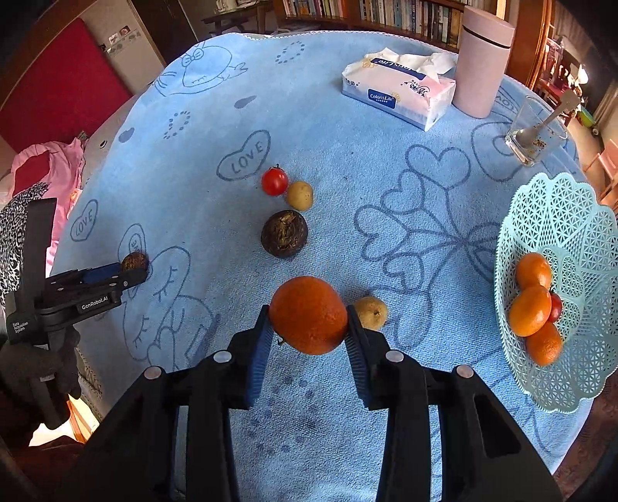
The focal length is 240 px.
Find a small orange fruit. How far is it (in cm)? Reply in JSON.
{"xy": [308, 312], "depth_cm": 10.2}
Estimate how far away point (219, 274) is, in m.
0.211
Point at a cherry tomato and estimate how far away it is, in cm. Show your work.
Pixel: (275, 178)
Edge pixels: (262, 187), (286, 175)
Span in the image = sqrt((286 - 262)**2 + (187 - 175)**2) = 27 px
Actual span ~ 2.6 cm
Depth = focal length * actual span / span in the image = 240 * 2.6 / 27 = 23.1 cm
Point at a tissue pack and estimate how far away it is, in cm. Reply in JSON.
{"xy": [376, 80], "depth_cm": 21.2}
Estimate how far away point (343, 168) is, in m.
0.224
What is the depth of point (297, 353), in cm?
17.5
